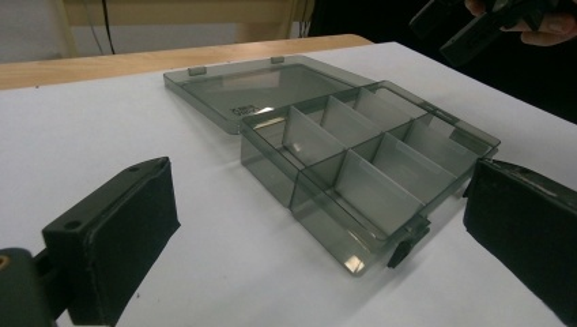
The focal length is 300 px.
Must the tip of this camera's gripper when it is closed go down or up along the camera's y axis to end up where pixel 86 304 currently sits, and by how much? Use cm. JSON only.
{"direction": "down", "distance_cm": 2.7}

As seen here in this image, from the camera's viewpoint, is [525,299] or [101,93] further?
[101,93]

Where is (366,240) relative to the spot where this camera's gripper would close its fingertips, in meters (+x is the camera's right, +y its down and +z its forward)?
(0.032, 0.040, 0.048)

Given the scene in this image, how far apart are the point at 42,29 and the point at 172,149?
2323 millimetres

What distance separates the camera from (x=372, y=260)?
0.172 m

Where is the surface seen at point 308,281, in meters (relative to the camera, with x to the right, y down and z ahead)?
(0.012, 0.070, 0.176)

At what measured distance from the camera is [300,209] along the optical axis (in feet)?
0.650

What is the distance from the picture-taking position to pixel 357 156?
20.9 centimetres

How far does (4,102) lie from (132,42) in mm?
1692

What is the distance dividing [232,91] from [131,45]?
1716 mm

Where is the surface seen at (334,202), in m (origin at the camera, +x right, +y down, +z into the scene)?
(0.026, 0.022, 0.170)

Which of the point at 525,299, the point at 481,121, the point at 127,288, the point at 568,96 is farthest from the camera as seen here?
the point at 568,96

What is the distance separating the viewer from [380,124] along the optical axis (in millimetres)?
294

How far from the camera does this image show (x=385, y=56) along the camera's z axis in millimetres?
528

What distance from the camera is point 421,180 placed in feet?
0.754

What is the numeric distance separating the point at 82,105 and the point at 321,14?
5.378ft

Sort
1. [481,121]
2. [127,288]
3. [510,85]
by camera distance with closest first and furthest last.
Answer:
1. [127,288]
2. [481,121]
3. [510,85]

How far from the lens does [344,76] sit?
411mm

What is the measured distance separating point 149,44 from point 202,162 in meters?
1.766

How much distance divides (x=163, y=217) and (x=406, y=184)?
0.669 ft

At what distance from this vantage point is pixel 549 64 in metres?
0.847

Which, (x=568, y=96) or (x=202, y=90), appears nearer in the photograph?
(x=202, y=90)

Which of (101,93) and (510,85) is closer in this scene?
(101,93)

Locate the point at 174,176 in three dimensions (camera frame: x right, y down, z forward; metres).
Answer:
(-0.084, 0.009, 0.218)

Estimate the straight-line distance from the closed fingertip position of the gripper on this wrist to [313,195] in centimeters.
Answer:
7.1

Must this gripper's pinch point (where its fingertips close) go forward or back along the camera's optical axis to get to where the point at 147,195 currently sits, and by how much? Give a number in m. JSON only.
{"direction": "back", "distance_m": 0.035}

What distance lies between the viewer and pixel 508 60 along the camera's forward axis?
923 millimetres
